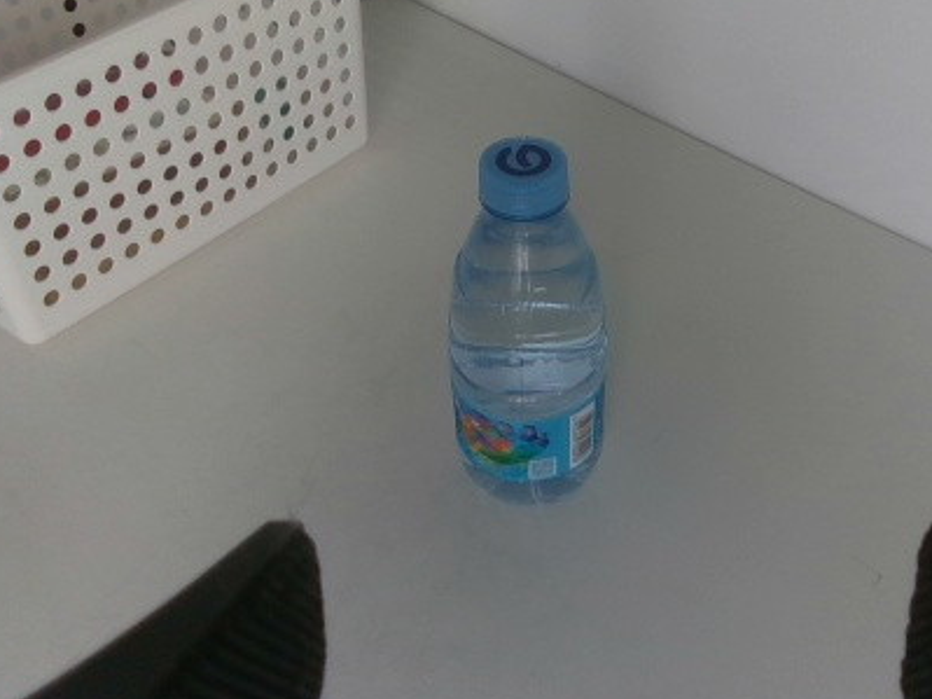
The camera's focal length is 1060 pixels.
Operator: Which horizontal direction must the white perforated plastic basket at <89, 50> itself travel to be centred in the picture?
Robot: Right.
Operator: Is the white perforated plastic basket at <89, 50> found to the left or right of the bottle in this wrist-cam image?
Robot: Left.
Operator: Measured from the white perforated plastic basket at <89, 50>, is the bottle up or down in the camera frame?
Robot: Down.
